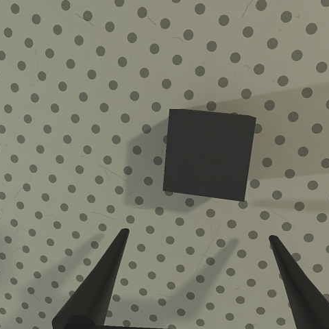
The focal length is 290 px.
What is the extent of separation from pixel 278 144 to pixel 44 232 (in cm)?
20.5

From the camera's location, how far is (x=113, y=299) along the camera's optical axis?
25.3 centimetres

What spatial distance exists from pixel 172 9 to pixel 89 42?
0.212 ft

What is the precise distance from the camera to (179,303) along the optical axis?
0.241 meters

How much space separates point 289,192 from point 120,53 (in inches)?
6.26

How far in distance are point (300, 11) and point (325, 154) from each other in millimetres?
95

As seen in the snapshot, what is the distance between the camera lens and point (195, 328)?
24.2 centimetres

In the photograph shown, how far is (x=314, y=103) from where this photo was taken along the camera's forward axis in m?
0.190

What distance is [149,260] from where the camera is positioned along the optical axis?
23.9 cm

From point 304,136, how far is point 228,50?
80mm

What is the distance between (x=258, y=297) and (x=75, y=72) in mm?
224

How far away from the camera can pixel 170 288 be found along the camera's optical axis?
24.0 cm

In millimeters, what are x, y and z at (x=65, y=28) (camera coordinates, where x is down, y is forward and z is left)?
(-99, 216, 72)

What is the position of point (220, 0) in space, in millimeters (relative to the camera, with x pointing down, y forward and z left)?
(-109, 190, -37)

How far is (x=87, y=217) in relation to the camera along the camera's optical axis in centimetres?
24.3

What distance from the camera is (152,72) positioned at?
20.9 cm

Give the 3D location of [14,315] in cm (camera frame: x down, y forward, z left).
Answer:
(14.0, 27.9, 13.9)

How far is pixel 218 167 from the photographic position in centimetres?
16.3
